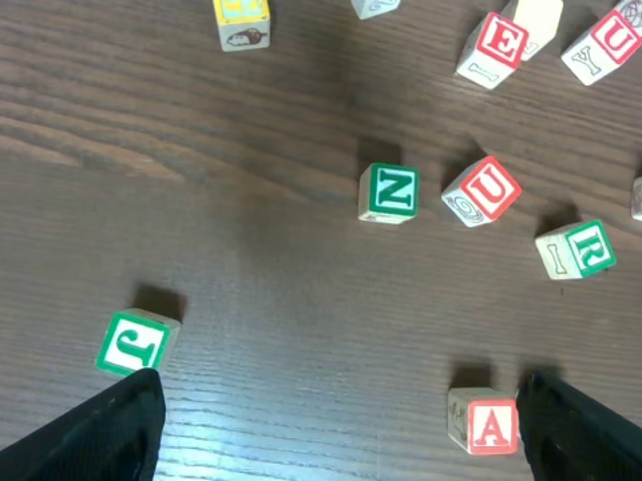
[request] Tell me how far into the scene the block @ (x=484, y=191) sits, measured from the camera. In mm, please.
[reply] 260 mm.
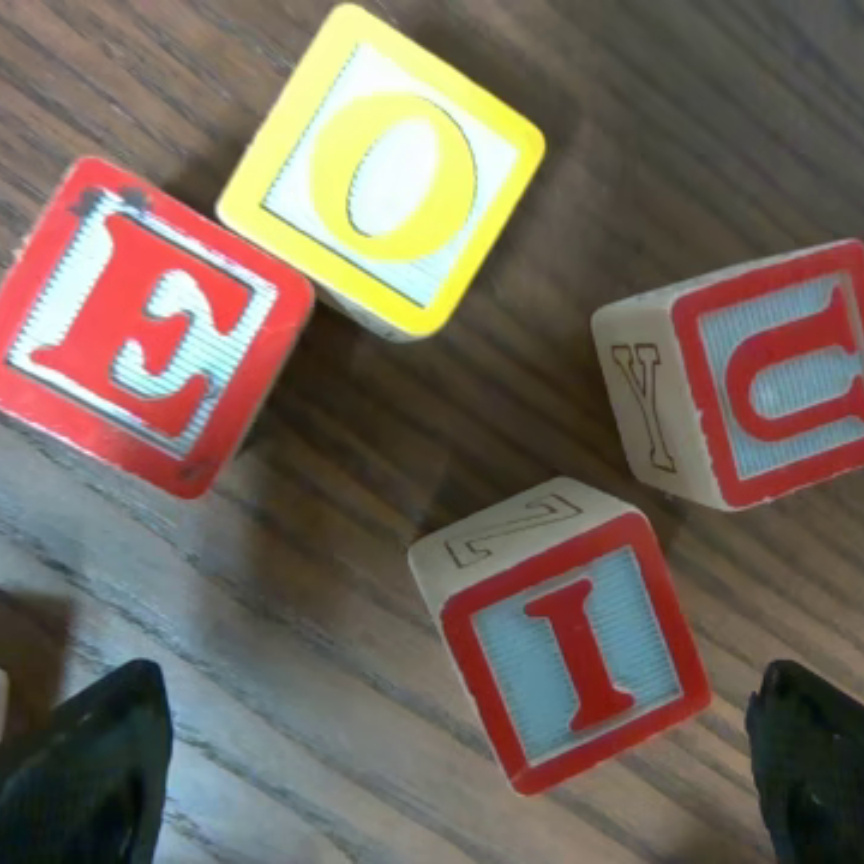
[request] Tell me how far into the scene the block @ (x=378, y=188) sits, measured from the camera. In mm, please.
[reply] 91 mm.
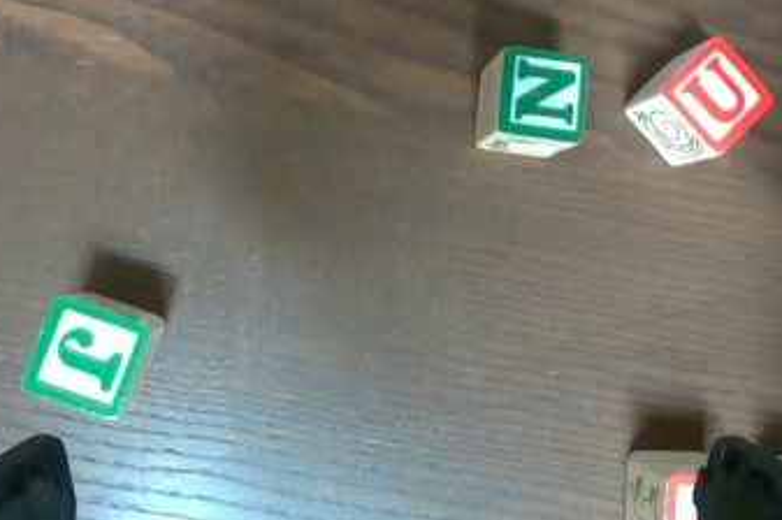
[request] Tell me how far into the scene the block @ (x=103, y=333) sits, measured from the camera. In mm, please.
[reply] 223 mm.
